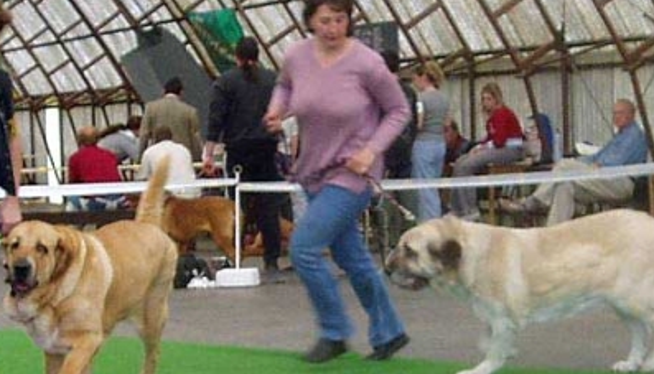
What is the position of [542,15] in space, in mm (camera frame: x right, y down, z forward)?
(2344, -1861, 21375)

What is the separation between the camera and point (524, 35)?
22.1 m

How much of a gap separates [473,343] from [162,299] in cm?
265

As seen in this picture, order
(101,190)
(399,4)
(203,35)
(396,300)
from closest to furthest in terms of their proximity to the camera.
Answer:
(396,300) < (101,190) < (399,4) < (203,35)

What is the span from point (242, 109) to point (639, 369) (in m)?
7.51

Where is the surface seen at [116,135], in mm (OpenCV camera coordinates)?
(-2739, -663, 25449)

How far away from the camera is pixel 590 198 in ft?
59.4

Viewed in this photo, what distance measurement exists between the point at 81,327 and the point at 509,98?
14.8m

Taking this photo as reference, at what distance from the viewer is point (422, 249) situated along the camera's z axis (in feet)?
29.9

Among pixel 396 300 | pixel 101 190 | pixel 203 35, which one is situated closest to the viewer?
pixel 396 300

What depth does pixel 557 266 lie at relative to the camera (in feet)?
29.7

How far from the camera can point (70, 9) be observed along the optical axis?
33117 mm

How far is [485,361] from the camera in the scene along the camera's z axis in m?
9.06

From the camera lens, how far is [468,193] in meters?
20.2

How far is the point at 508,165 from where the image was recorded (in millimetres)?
19913

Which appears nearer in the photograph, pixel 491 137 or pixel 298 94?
pixel 298 94

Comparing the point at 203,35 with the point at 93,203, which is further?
the point at 203,35

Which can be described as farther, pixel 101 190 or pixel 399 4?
pixel 399 4

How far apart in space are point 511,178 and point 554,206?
149 inches

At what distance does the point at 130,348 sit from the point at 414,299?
343 cm

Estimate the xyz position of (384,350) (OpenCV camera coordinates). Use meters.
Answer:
(0.29, 0.83, 9.98)

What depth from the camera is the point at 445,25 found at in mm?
23595

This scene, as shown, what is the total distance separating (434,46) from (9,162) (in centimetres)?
1636
